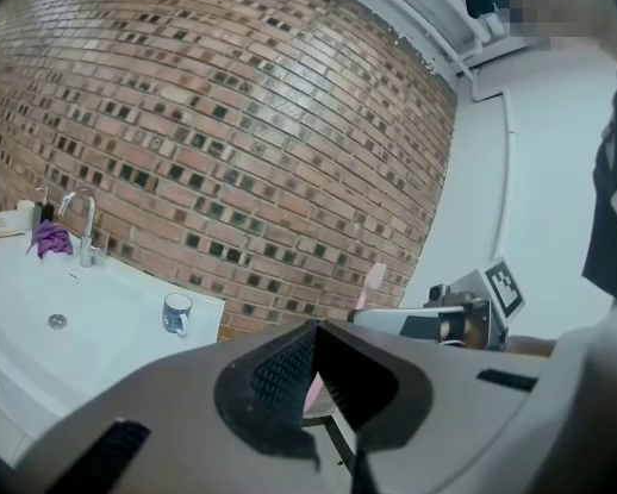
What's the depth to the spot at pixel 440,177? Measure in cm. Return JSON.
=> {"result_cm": 83.2}
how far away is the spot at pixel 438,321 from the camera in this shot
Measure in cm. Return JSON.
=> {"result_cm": 13.5}
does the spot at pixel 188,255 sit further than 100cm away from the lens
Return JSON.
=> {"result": false}
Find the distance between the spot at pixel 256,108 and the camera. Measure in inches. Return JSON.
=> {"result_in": 19.5}
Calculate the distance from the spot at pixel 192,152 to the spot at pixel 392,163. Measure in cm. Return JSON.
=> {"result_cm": 79.0}
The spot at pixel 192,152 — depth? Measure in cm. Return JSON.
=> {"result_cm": 46.9}
